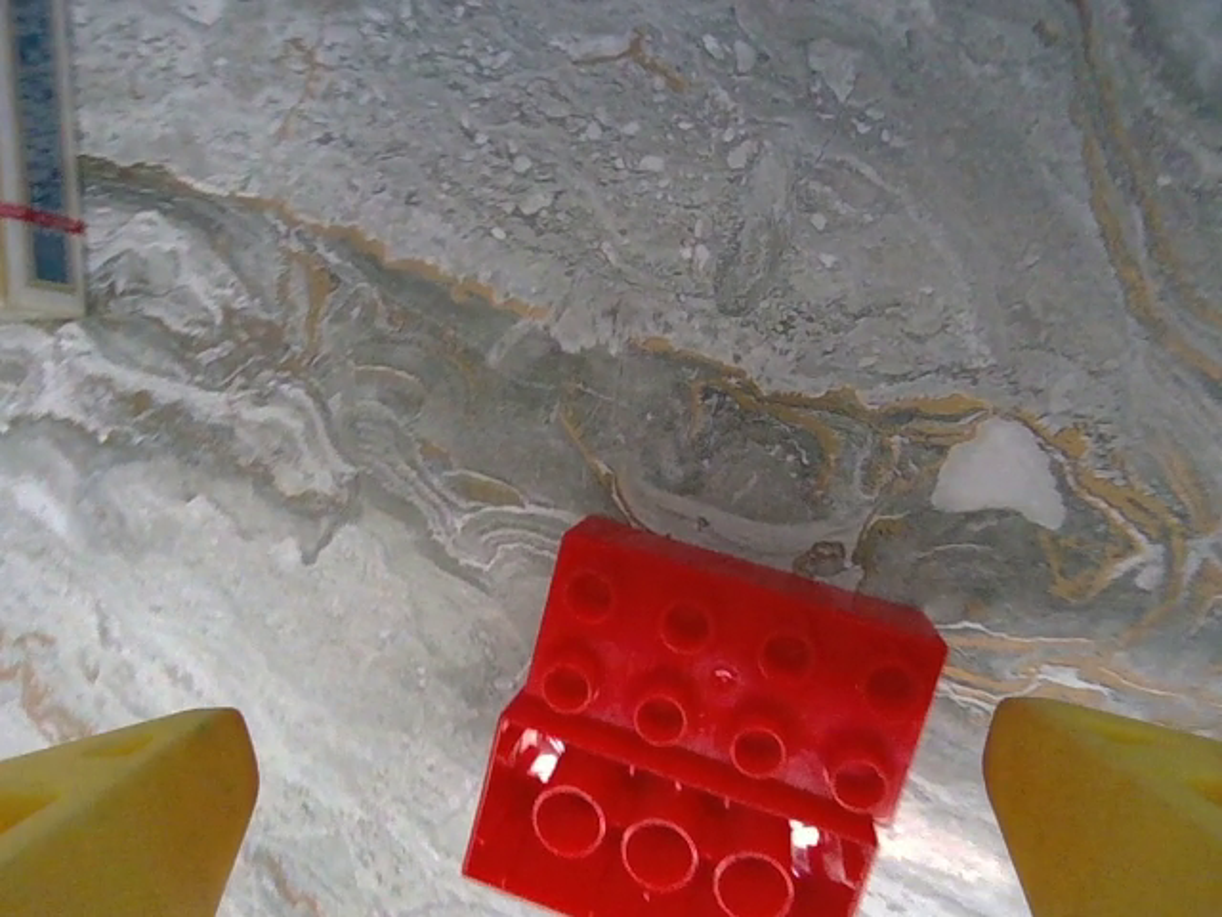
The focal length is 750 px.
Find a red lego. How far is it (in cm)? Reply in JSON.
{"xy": [718, 707], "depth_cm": 12.2}
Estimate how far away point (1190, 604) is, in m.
0.124
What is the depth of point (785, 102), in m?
0.130
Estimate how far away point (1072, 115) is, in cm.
12.1
